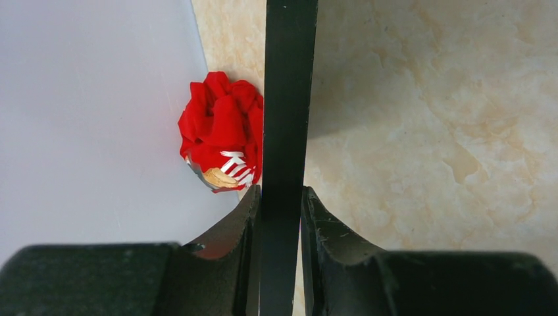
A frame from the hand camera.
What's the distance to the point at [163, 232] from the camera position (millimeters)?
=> 562 millimeters
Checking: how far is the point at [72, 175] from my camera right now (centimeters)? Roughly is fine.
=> 48 centimeters
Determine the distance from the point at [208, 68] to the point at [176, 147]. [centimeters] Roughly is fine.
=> 19 centimeters
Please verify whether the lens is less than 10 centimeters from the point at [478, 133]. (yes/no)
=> No
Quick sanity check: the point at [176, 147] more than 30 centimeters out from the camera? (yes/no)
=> Yes
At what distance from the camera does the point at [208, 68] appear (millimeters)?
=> 618 millimeters
